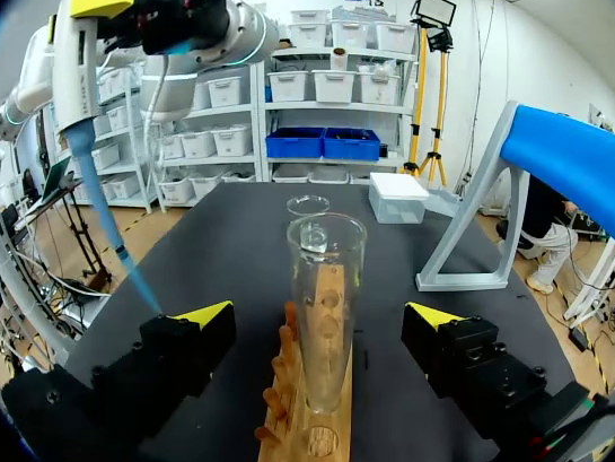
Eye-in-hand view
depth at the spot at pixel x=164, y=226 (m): 2.0
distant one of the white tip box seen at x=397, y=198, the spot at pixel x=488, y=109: spot at pixel x=488, y=109
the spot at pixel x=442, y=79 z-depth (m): 1.3
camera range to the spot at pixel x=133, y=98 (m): 1.8
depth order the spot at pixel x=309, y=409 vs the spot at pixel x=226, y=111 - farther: spot at pixel x=226, y=111
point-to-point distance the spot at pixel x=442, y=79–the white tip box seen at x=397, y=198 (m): 1.7
